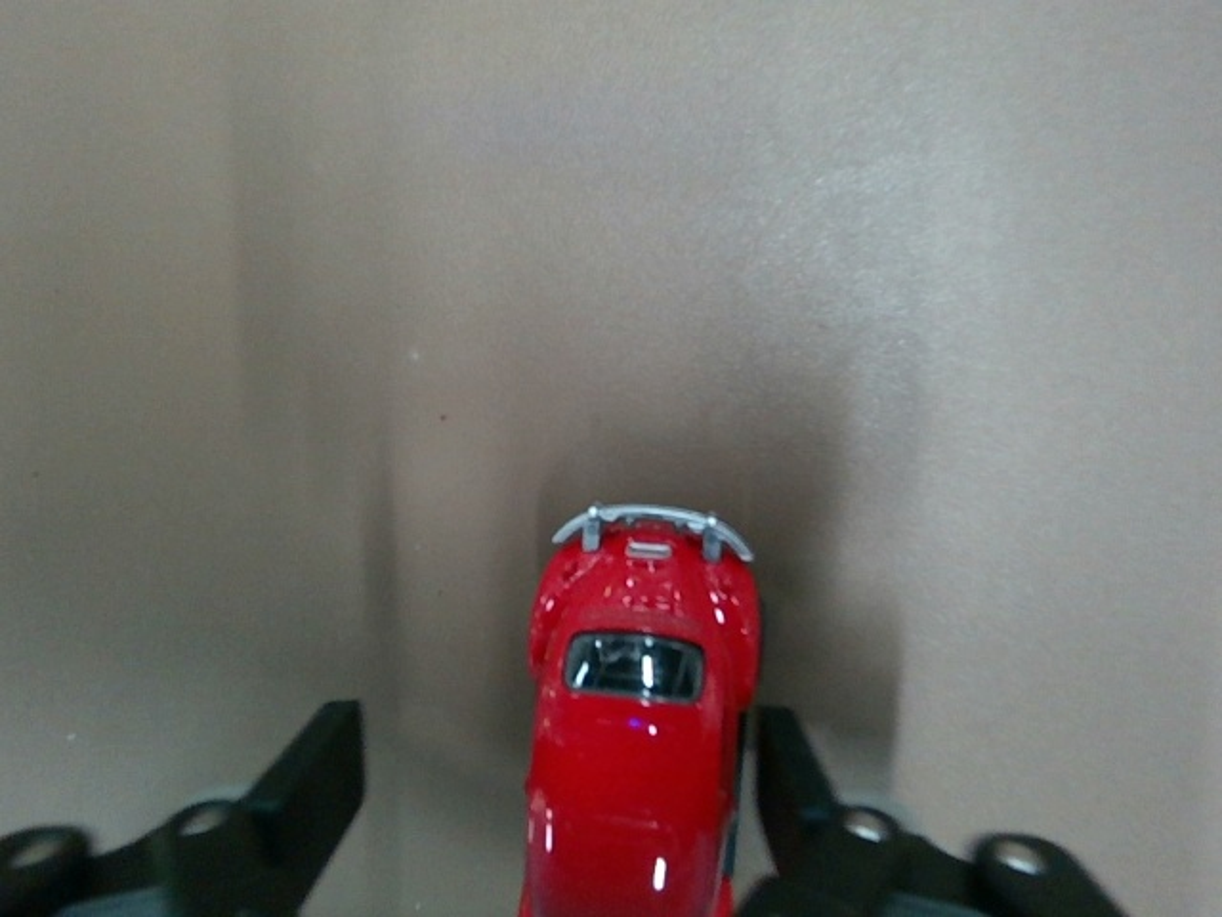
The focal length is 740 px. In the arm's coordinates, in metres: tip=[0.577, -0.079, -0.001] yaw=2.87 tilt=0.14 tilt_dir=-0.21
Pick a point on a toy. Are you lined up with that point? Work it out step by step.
Toy: at (640, 765)
Where the gripper would land: (567, 730)
Offset right in the image ~ 0.020 m
Offset up in the image ~ 0.016 m, ignoring height (the point only appears below the landing spot because of the viewpoint)
Image right, in the arm's axes = (cos(yaw), sin(yaw)) = (cos(2.87), sin(2.87)) = (-0.963, 0.268)
Image up, in the arm's axes = (-sin(yaw), cos(yaw)) = (-0.268, -0.963)
Move = offset right * image right + offset up * image up = 0.020 * (-0.963, 0.268) + 0.016 * (-0.268, -0.963) = (-0.024, -0.010) m
Goal = tip + move = (0.577, -0.079) + (-0.024, -0.010) = (0.553, -0.089) m
Distance to move = sqrt((-0.024)**2 + (-0.010)**2) = 0.026 m
Lined up (within 0.02 m)? 0.026 >= 0.02, so no
